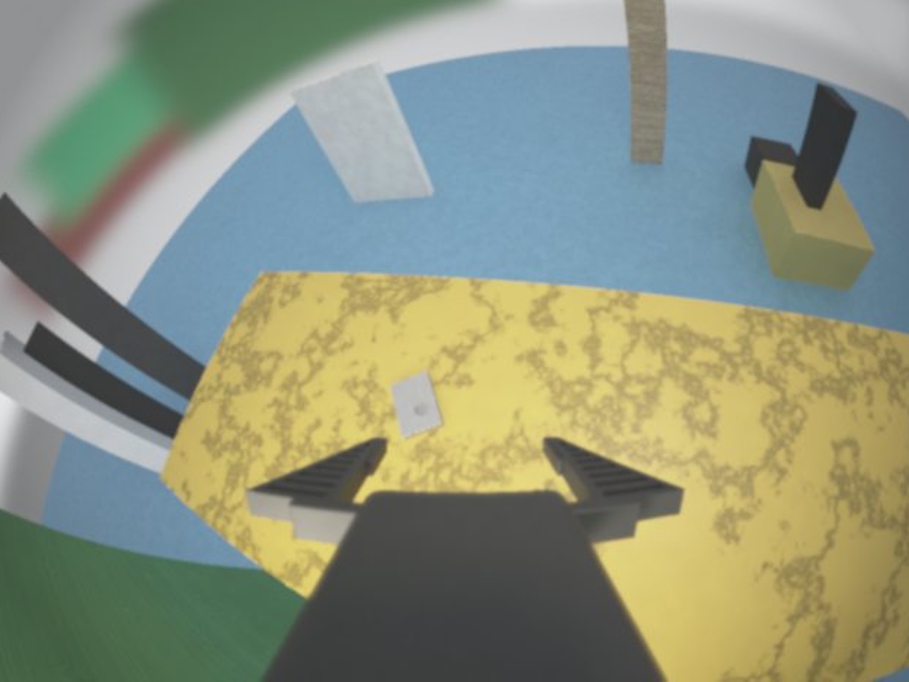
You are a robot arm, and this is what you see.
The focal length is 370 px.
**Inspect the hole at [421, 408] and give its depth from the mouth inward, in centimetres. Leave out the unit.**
0.9

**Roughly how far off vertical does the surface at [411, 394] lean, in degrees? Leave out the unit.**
90

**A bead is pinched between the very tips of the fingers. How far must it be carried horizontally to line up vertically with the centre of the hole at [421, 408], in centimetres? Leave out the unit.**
18.8

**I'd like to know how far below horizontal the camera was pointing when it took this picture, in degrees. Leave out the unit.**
55

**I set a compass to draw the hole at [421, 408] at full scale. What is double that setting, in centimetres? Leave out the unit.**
2.1

